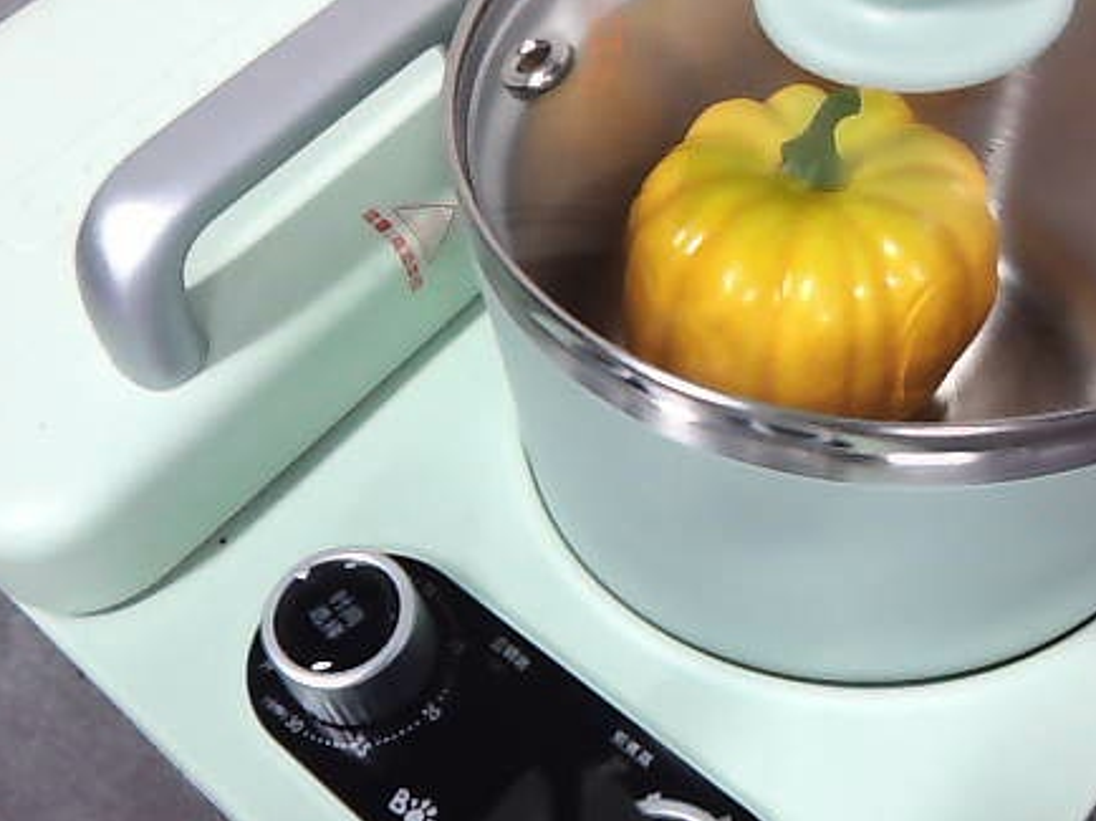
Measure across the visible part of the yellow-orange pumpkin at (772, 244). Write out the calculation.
Real size ~ 7.6 cm
Edges: (628, 229), (997, 269)
Size in the image = sqrt((997 - 628)**2 + (269 - 229)**2) = 371 px
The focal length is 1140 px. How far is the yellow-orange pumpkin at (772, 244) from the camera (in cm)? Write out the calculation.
Distance = focal length * real size / size in the image = 1140 * 7.6 / 371 = 23.4 cm
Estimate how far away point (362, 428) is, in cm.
28.6
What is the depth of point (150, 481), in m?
0.250
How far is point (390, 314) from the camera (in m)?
0.279
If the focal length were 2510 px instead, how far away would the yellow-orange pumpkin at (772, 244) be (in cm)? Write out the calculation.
Distance = focal length * real size / size in the image = 2510 * 7.6 / 371 = 51.4 cm
